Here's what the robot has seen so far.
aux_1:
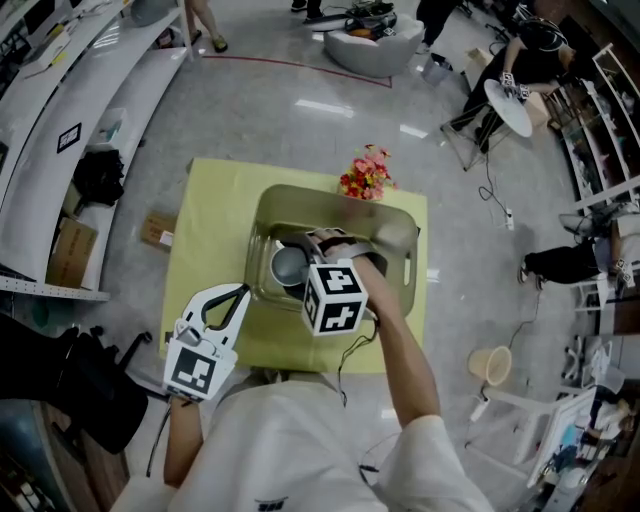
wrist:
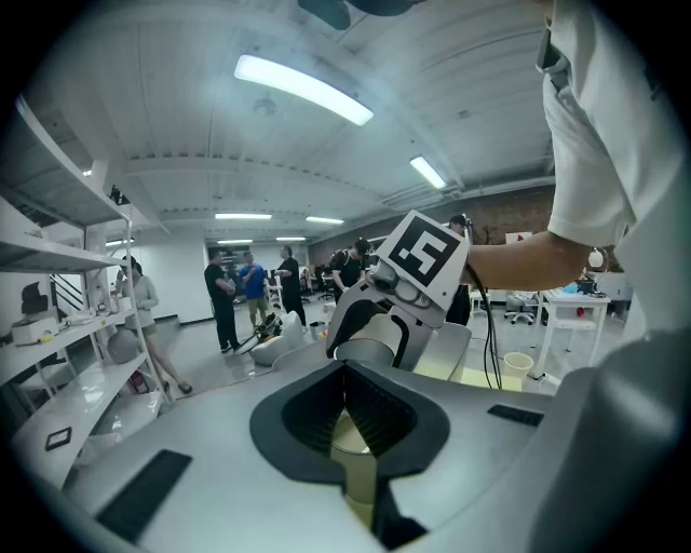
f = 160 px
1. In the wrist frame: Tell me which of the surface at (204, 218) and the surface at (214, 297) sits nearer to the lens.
the surface at (214, 297)
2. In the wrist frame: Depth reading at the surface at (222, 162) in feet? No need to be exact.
around 6 feet
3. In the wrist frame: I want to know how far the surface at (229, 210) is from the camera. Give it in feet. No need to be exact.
around 12 feet
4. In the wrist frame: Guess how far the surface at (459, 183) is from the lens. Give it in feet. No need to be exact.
around 9 feet
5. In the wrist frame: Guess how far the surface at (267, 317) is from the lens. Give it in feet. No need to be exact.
around 8 feet
